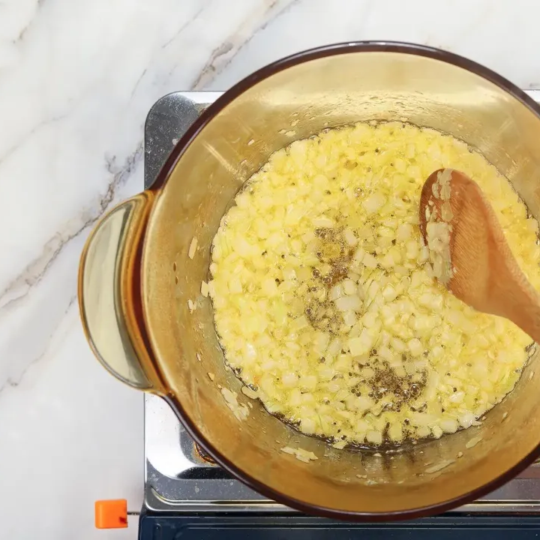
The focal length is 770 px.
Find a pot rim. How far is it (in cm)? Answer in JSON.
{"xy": [216, 112], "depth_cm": 39.7}
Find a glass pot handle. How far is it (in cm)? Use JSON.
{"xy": [117, 295], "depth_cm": 39.0}
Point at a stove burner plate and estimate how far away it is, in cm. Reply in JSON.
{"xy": [229, 495], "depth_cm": 46.9}
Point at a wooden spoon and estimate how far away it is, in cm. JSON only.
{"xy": [522, 303], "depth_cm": 39.4}
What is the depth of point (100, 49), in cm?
53.9
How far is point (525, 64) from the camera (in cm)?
54.2
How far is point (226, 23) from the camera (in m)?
0.541
